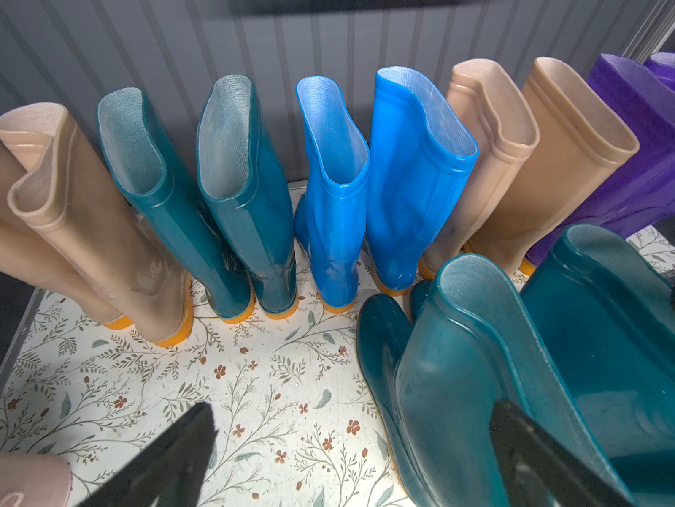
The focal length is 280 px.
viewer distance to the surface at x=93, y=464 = 13.8 inches
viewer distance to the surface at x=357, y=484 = 12.9 inches
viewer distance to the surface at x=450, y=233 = 14.8 inches
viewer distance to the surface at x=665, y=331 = 5.6 inches
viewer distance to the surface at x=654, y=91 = 11.1 inches
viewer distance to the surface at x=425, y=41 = 19.0 inches
